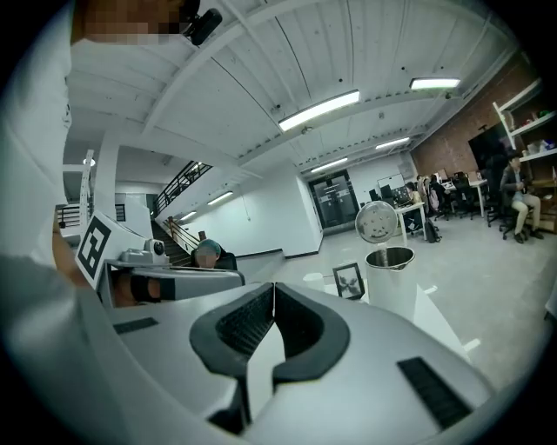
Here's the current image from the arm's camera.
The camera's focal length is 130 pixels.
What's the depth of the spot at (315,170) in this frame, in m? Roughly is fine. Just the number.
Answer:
3.9
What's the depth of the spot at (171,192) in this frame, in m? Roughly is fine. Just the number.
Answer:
4.6
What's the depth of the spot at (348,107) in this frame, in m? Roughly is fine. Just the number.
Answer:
1.8
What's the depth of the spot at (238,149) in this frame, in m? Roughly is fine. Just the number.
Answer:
2.5
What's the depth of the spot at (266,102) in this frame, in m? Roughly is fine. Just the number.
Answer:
1.5
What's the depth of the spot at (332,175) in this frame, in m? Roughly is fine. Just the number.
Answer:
4.7
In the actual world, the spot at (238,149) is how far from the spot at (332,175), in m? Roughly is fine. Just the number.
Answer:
3.7
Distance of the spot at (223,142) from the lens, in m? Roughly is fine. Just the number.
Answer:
2.2
